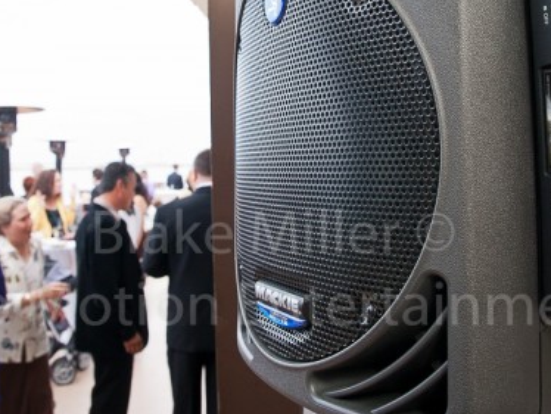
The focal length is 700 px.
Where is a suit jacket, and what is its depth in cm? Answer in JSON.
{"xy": [184, 268], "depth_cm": 331.9}
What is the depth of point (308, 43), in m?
0.906
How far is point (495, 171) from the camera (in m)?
0.822
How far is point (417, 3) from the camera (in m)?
0.828
